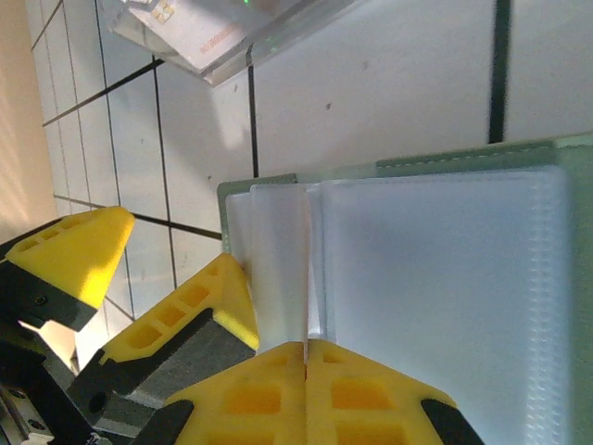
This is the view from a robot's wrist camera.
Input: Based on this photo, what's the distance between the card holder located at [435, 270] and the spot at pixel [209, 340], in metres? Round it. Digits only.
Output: 0.08
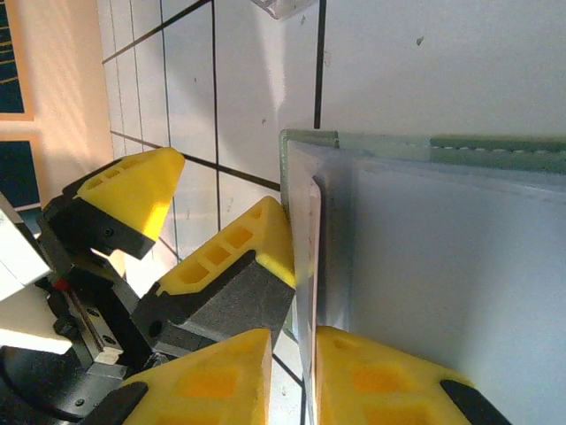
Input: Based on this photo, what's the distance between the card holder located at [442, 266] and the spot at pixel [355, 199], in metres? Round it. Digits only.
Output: 0.03
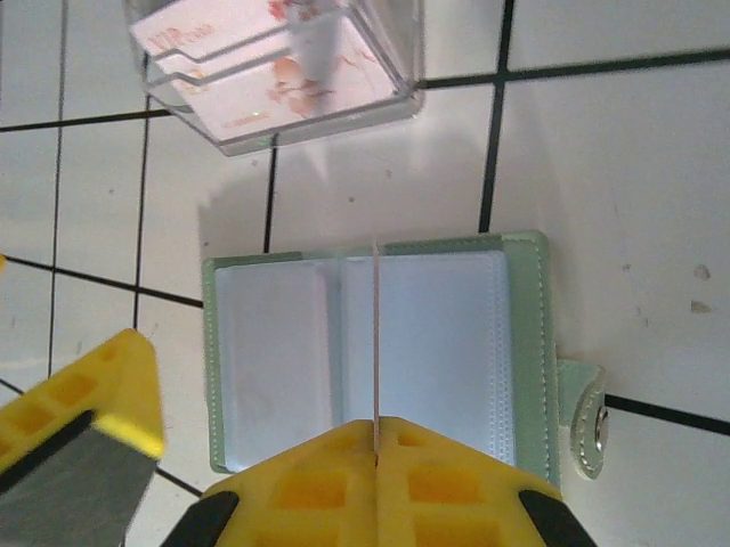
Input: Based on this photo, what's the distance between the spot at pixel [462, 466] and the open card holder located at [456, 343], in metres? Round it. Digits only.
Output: 0.08
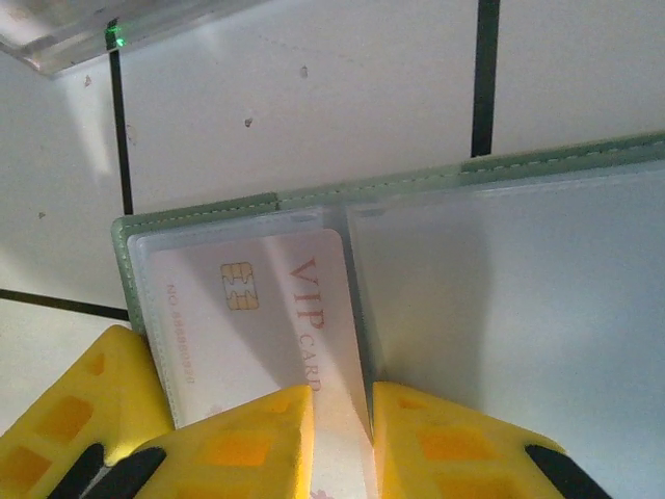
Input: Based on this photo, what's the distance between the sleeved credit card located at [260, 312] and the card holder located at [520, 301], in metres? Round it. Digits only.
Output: 0.06
